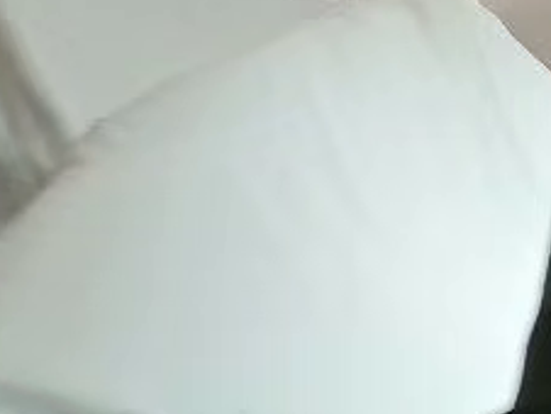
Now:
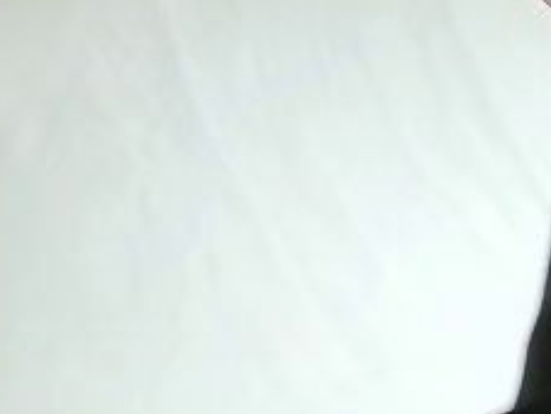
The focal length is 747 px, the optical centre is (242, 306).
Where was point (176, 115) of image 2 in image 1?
[346, 185]
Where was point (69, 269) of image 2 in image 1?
[310, 292]
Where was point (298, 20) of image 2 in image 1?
[404, 109]
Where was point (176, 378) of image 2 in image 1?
[387, 366]
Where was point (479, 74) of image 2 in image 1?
[529, 144]
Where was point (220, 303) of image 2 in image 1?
[401, 316]
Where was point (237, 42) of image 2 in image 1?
[370, 128]
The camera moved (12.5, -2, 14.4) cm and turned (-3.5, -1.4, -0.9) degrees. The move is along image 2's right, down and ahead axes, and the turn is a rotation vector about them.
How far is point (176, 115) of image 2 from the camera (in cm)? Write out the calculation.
Match in image 1: (346, 185)
Lens distortion: small
With the camera's turn undone = (346, 185) rotated by (3.5, 1.4, 0.9) degrees = (368, 139)
Disparity in x = 368 - 176 = 192 px
Pixels from centre = 368 - 242 = 126 px
Depth = (focal length · move right - pixels from centre · move ahead) / disparity = (747 · 12.5 - 126 · 14.4) / 192 = (9337.5 - 1814.4) / 192 = 7523.1 / 192 = 39.2 cm
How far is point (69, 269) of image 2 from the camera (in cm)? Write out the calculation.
Match in image 1: (310, 292)
Lens distortion: small
With the camera's turn undone = (310, 292) rotated by (3.5, 1.4, 0.9) degrees = (329, 247)
Disparity in x = 329 - 69 = 260 px
Pixels from centre = 329 - 242 = 87 px
Depth = (focal length · move right - pixels from centre · move ahead) / disparity = (747 · 12.5 - 87 · 14.4) / 260 = (9337.5 - 1252.8) / 260 = 8084.7 / 260 = 31.1 cm
